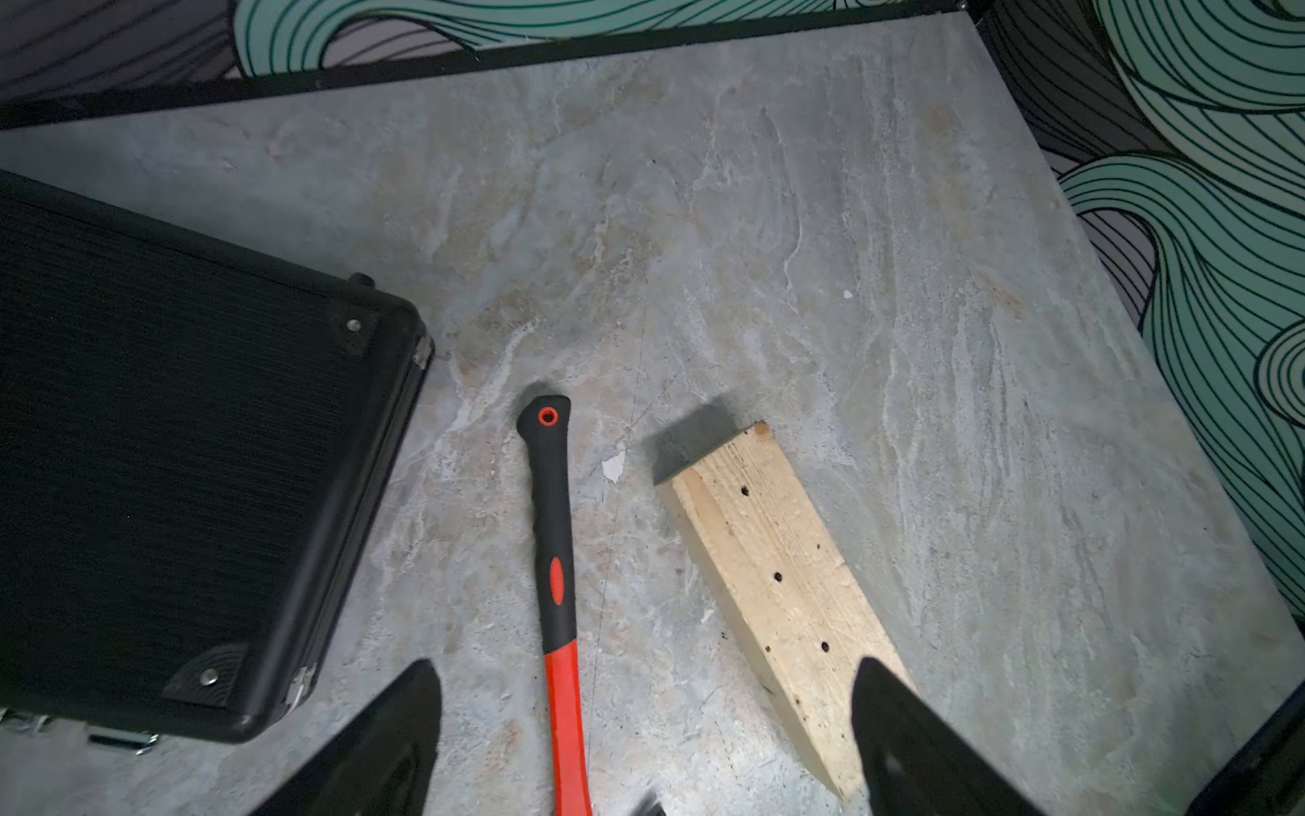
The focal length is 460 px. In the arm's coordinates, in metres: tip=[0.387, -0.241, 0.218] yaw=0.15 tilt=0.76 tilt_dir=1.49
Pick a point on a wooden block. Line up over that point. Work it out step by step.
Wooden block: at (795, 607)
Where the gripper would land: (577, 592)
Error right in the picture ≈ 0.131 m
Error up in the picture ≈ -0.009 m
Picture right, in the arm's axes = (cos(yaw), sin(yaw)) = (cos(0.15), sin(0.15)) = (0.989, 0.149)
Picture up, in the arm's axes = (-sin(yaw), cos(yaw)) = (-0.149, 0.989)
Move = error right · picture right + error up · picture up = 0.131 · (0.989, 0.149) + (-0.009) · (-0.149, 0.989) = (0.131, 0.011) m
Target = tip + move = (0.387, -0.241) + (0.131, 0.011) = (0.518, -0.230) m
Distance to move = √(0.131² + 0.011²) = 0.131 m
Lined up before moving (within 0.02 m)? 0.131 ≥ 0.02, so no
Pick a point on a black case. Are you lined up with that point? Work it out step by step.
Black case: at (211, 378)
Where the gripper would land: (577, 592)
Error right in the picture ≈ -0.188 m
Error up in the picture ≈ 0.102 m
Picture right, in the arm's axes = (cos(yaw), sin(yaw)) = (cos(0.15), sin(0.15)) = (0.989, 0.149)
Picture up, in the arm's axes = (-sin(yaw), cos(yaw)) = (-0.149, 0.989)
Move = error right · picture right + error up · picture up = -0.188 · (0.989, 0.149) + 0.102 · (-0.149, 0.989) = (-0.201, 0.073) m
Target = tip + move = (0.387, -0.241) + (-0.201, 0.073) = (0.186, -0.168) m
Distance to move = √((-0.201)² + 0.073²) = 0.214 m
Lined up (within 0.02 m)? 0.214 ≥ 0.02, so no
